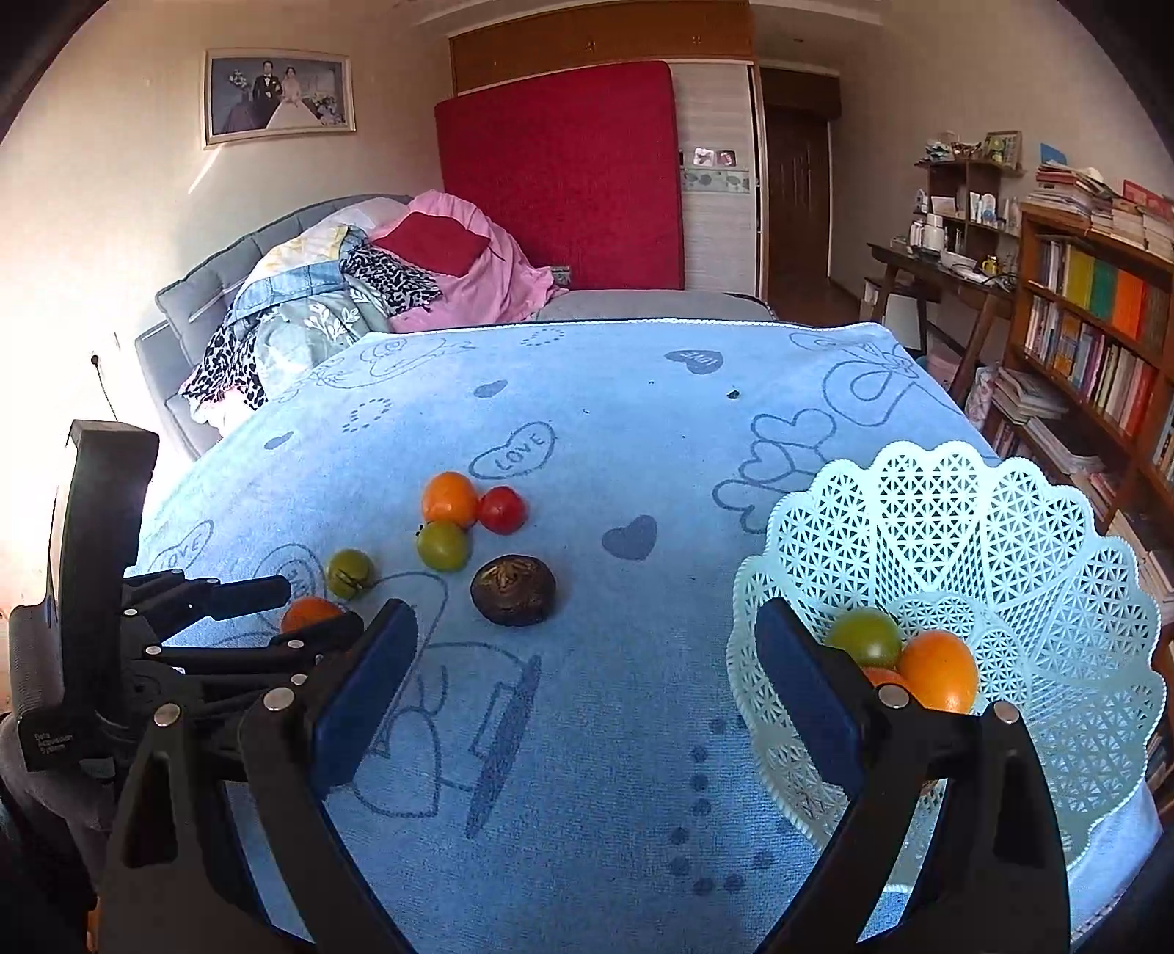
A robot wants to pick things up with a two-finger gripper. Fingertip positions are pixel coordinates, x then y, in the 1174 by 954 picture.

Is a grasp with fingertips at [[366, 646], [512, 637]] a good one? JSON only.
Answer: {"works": false, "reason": "misses"}

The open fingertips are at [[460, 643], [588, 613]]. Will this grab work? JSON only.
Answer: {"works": false, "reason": "slips"}

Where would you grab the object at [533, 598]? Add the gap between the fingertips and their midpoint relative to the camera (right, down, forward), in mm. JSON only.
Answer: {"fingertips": [[455, 611], [575, 580]], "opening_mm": 63, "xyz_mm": [-33, 58, 220]}

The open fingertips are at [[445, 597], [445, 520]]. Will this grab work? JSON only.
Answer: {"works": false, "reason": "blocked"}

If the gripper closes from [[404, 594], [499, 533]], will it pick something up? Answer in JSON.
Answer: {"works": false, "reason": "blocked"}

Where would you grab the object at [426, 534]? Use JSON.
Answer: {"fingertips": [[401, 564], [489, 544]]}

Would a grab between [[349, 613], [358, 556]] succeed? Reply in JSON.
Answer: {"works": true}

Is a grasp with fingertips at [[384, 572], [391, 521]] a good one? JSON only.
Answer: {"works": false, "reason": "finger_hits_object"}

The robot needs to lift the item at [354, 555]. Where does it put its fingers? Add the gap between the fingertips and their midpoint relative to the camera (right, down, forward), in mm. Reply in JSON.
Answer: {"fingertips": [[306, 594], [405, 575]], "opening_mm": 66, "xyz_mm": [-130, 59, 230]}

